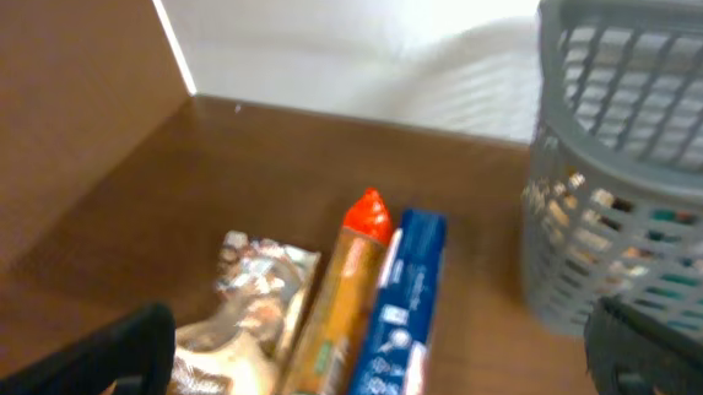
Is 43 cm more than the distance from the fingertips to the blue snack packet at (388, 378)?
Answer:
Yep
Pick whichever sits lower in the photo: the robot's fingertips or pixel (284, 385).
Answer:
Pixel (284, 385)
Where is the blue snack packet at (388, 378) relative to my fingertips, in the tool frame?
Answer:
Left: 0.5 cm, down: 22.5 cm and forward: 15.7 cm
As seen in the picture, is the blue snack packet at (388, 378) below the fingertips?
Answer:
Yep
